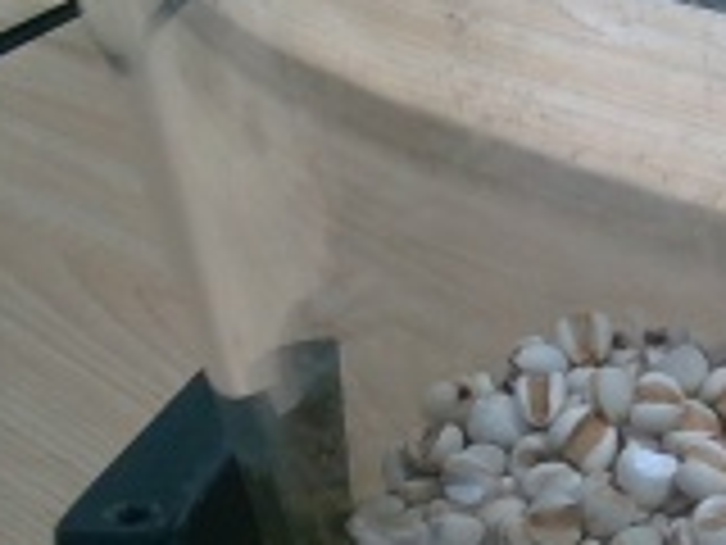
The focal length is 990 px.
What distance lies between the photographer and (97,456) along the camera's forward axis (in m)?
0.270

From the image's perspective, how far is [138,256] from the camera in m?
0.334

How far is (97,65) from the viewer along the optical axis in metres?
0.435

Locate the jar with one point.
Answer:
(682,483)

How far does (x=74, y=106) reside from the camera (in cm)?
41.0

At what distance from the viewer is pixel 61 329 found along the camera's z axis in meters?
0.311

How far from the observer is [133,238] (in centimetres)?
34.1
